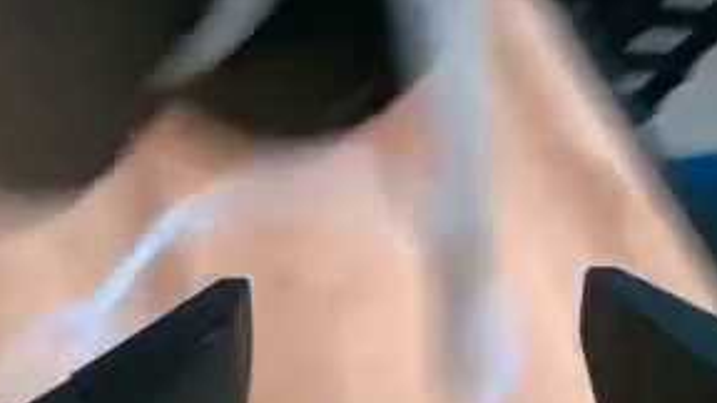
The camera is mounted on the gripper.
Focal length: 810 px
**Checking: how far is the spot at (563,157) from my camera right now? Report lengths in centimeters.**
Approx. 37.3 centimeters.

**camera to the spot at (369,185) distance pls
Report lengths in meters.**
Approx. 0.319 meters.

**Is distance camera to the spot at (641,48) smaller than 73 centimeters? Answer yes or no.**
Yes.

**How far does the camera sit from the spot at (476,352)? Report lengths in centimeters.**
Approx. 29.0 centimeters.

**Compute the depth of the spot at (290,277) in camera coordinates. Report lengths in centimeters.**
Approx. 27.9 centimeters.

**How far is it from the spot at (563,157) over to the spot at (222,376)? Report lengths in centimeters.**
Approx. 30.3 centimeters.

